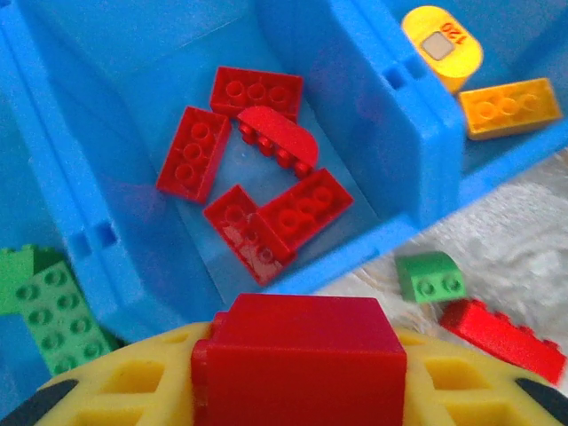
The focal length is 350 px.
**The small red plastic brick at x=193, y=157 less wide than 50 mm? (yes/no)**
Yes.

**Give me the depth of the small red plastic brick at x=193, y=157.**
250 mm.

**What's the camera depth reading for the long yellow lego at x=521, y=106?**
245 mm.

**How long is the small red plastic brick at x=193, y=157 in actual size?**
64 mm.

